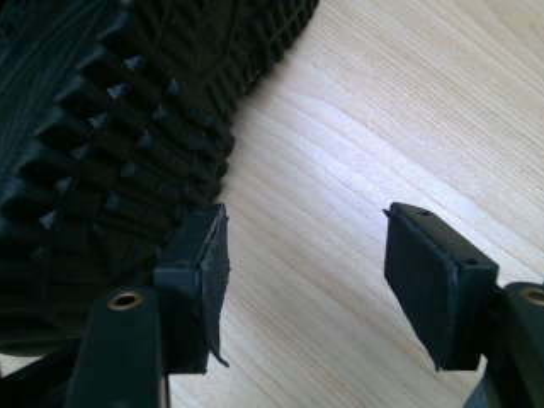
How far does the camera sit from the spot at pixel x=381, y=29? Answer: From where the picture was taken, the spot at pixel x=381, y=29 is about 19.5 centimetres away.
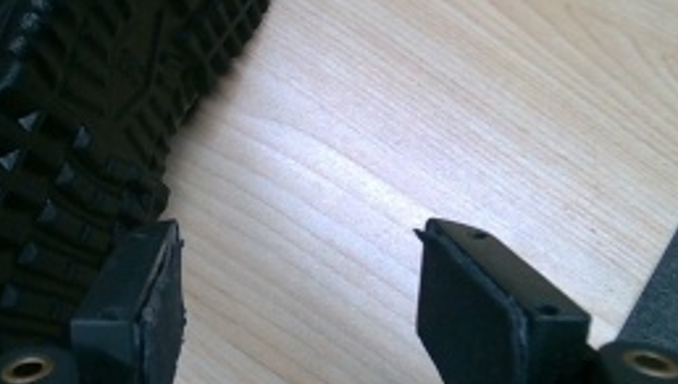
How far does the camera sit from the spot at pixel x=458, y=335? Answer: From where the picture was taken, the spot at pixel x=458, y=335 is about 9.3 centimetres away.
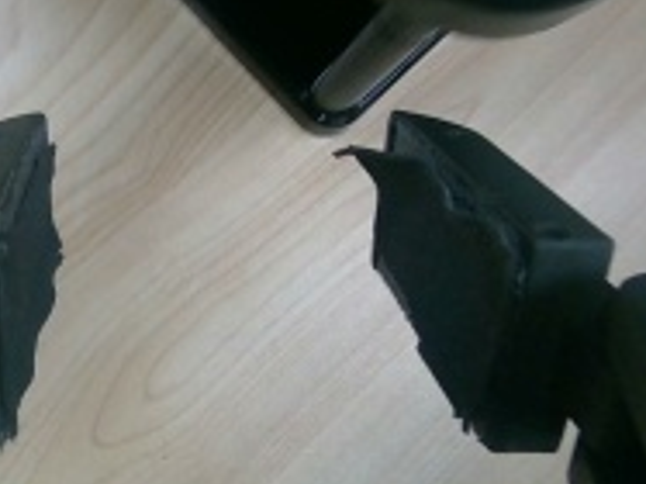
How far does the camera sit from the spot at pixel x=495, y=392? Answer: From where the picture was taken, the spot at pixel x=495, y=392 is about 9.0 centimetres away.
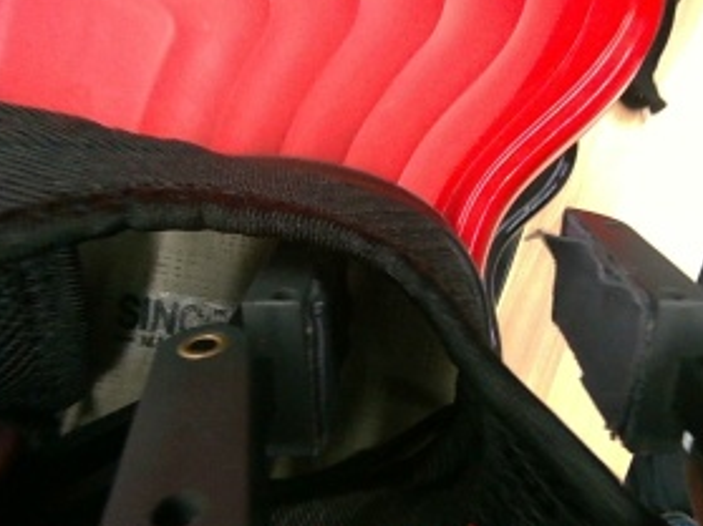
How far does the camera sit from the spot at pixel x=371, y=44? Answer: From where the picture was taken, the spot at pixel x=371, y=44 is about 16.2 centimetres away.
